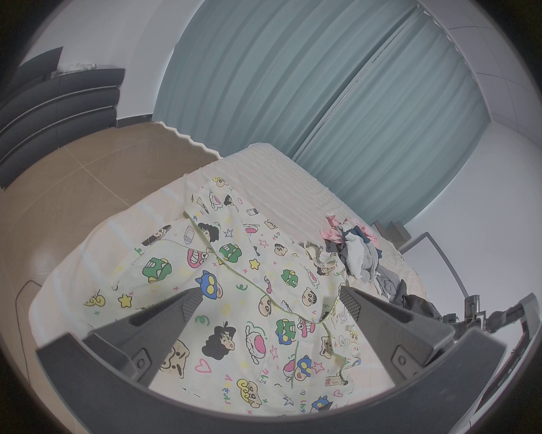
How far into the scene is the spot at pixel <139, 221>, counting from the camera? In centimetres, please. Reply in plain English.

Relative to the camera, the spot at pixel <139, 221> sits at a depth of 22.5 cm.

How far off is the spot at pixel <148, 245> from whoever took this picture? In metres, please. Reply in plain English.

The depth of the spot at pixel <148, 245> is 0.208 m.

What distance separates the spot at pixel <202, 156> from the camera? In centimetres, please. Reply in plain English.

The z-distance from the camera to the spot at pixel <202, 156> is 130.2 cm.

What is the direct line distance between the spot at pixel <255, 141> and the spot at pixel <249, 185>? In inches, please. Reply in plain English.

The direct distance between the spot at pixel <255, 141> and the spot at pixel <249, 185> works out to 38.7 in.

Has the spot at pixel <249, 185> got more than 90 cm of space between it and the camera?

No.

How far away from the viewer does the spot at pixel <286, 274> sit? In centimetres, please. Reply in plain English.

From the lens, the spot at pixel <286, 274> is about 34.5 cm away.

